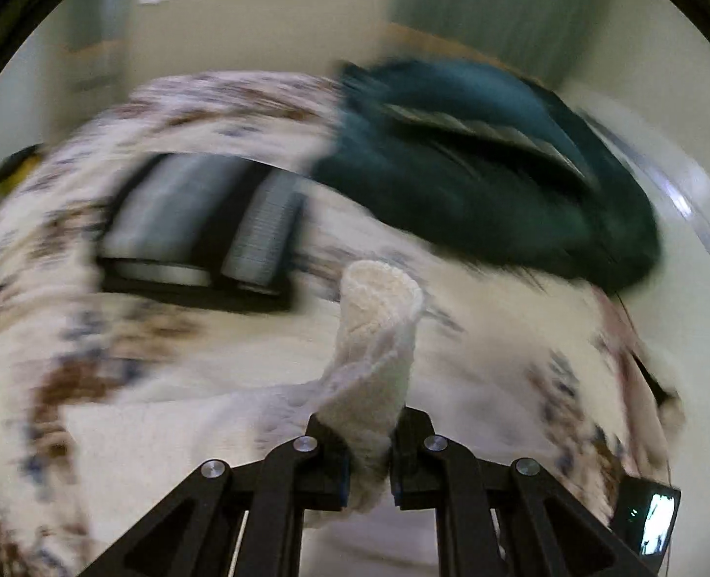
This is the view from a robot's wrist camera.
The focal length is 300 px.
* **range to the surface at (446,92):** 40.1 cm
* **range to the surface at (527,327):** 42.7 cm
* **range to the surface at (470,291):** 44.8 cm
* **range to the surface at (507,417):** 32.3 cm
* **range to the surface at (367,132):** 51.7 cm
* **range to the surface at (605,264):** 51.4 cm
